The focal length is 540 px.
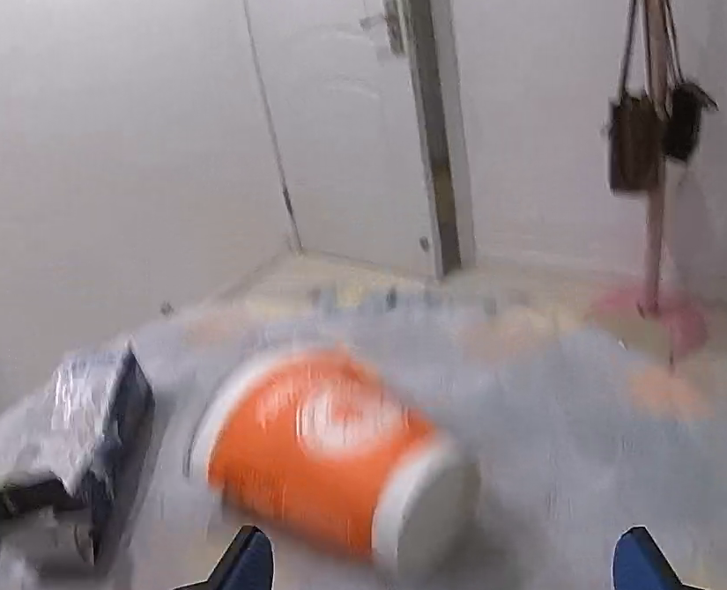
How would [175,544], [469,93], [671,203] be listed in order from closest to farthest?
[175,544]
[671,203]
[469,93]

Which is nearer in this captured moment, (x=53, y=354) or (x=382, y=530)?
(x=382, y=530)

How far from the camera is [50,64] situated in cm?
135.7

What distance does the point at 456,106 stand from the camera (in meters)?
1.701

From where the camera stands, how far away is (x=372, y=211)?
79.06 inches

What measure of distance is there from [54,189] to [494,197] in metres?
1.423

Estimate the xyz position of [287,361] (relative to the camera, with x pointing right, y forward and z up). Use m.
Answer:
(-0.034, 0.242, -0.029)

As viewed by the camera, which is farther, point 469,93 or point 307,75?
point 307,75

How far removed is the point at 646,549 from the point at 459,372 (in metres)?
0.198

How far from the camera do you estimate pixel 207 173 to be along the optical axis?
6.411 ft

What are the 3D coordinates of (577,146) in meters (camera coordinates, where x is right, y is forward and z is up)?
(0.624, 1.525, 0.473)

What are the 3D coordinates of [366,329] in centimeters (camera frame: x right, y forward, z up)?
(0.2, 33.7, -2.1)

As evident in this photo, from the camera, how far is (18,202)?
1388mm

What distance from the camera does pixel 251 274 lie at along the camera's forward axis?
7.275 feet

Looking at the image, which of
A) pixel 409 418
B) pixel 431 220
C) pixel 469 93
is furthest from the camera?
pixel 431 220

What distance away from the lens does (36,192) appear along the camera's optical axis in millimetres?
1426

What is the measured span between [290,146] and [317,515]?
2.073 metres

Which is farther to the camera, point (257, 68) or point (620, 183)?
point (257, 68)

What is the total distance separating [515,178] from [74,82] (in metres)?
1.449

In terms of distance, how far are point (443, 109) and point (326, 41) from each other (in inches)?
18.69

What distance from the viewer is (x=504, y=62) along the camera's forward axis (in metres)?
1.528

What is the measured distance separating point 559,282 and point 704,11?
1021 mm

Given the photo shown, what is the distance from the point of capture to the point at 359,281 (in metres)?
2.067
